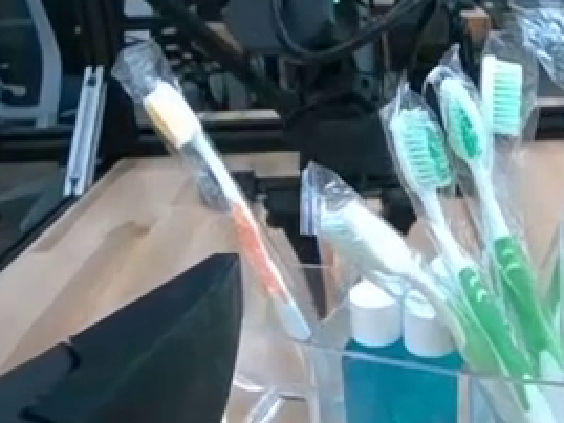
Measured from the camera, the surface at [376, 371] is 0.278 m away.
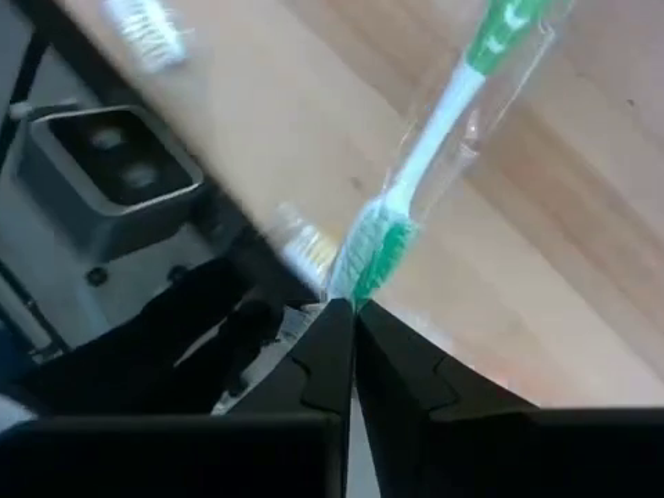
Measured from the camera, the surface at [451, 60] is 0.128 m away.
